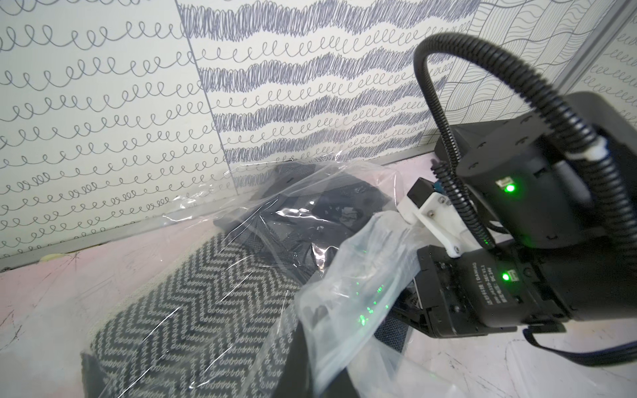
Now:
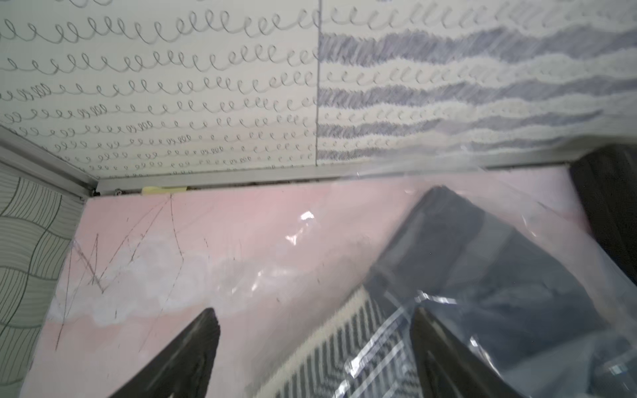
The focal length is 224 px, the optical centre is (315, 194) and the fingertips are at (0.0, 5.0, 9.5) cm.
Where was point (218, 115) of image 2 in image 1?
[123, 154]
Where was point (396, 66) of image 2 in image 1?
[269, 89]
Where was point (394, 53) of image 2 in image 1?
[263, 78]
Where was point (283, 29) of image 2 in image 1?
[165, 67]
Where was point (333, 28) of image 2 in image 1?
[207, 63]
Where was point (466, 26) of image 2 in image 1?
[304, 55]
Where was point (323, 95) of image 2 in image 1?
[219, 121]
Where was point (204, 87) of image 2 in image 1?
[103, 126]
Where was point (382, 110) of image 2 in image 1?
[275, 128]
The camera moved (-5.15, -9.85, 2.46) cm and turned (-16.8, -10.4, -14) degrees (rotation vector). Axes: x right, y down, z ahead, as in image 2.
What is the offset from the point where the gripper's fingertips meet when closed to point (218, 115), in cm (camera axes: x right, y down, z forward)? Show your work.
Match in image 1: (123, 154)
Lens distortion: small
With the camera's turn undone = (123, 154) rotated by (16.8, 10.4, 14) degrees = (189, 49)
Disparity in y = 49 - 115 = -66 px
Pixels from centre = 49 - 194 = -145 px
Depth = (focal length * move down - pixels from centre * move ahead) / disparity = (224 * (-9.85) - (-145) * 2.46) / (-66) = (-2206.4 - (-356.7)) / (-66) = -1849.7 / (-66) = 28.0 cm
Right of the camera: about -12.1 cm
Down from the camera: about -9.3 cm
Offset = (right, down, depth) - fingertips = (-12.1, -9.3, 28.0) - (0.0, 5.0, 9.5) = (-12.1, -14.3, 18.5) cm
Between the fingers? no
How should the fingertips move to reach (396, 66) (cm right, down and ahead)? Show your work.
Match in image 1: (269, 89)
Lens distortion: small
With the camera's turn undone = (269, 89) rotated by (16.8, 10.4, 14) degrees = (346, -10)
Disparity in y = -10 - 66 = -76 px
Pixels from centre = -10 - 194 = -204 px
Depth = (focal length * move down - pixels from centre * move ahead) / disparity = (224 * (-9.85) - (-204) * 2.46) / (-76) = (-2206.4 - (-501.84)) / (-76) = -1704.56 / (-76) = 22.4 cm
Right of the camera: about 8.2 cm
Down from the camera: about -12.0 cm
Offset = (right, down, depth) - fingertips = (8.2, -12.0, 22.4) - (0.0, 5.0, 9.5) = (8.2, -17.0, 12.9) cm
Between the fingers? no
